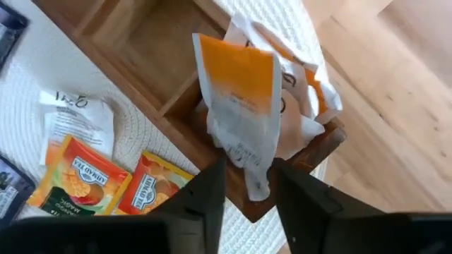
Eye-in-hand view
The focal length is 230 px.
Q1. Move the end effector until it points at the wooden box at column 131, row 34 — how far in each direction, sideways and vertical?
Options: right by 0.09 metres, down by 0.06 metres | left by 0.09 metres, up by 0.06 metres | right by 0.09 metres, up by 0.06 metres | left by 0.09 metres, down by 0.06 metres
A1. left by 0.09 metres, up by 0.06 metres

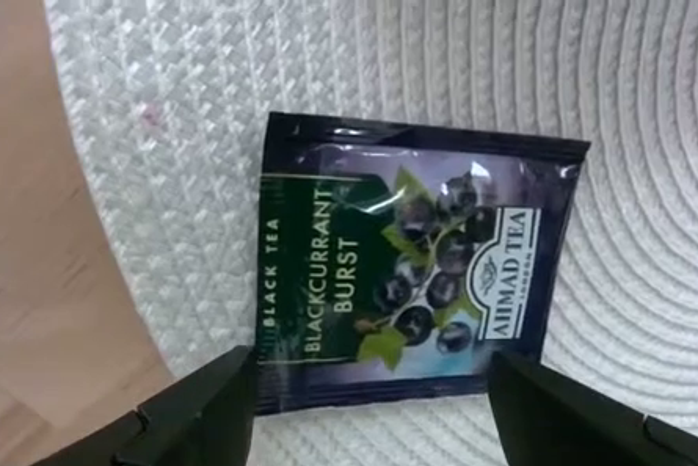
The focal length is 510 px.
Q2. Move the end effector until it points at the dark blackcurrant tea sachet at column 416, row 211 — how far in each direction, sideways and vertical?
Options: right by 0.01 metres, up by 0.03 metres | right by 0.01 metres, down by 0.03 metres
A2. right by 0.01 metres, up by 0.03 metres

